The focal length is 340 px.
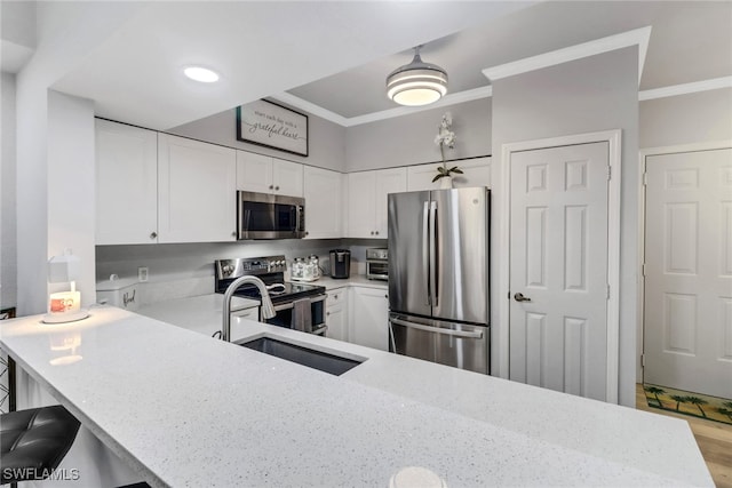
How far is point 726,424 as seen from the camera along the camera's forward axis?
96.4 inches

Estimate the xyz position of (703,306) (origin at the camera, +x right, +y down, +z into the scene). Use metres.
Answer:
(2.86, 0.53, 2.88)

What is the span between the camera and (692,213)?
289cm

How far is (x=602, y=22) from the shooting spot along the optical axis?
201 centimetres

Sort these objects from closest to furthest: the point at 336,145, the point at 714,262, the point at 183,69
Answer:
the point at 183,69
the point at 714,262
the point at 336,145

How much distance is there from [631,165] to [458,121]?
4.93ft

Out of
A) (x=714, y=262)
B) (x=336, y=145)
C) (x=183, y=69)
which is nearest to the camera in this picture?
(x=183, y=69)

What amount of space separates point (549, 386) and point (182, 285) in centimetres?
282

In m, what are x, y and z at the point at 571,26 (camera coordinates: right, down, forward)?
(1.24, -1.32, 2.06)

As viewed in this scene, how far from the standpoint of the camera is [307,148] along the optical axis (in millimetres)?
3457

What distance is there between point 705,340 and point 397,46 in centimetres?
357

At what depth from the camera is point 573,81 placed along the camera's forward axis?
7.61 feet

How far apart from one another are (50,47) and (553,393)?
255 cm

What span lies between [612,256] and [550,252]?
0.35m

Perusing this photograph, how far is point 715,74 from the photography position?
8.83 feet

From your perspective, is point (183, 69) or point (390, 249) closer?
point (183, 69)

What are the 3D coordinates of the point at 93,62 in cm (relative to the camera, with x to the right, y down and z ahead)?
(-111, -74, 139)

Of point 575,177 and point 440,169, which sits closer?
point 575,177

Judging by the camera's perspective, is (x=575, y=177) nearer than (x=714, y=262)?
Yes

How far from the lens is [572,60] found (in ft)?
7.59

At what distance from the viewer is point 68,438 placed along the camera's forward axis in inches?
42.4

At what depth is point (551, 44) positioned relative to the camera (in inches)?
88.4

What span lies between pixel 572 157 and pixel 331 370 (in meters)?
2.11
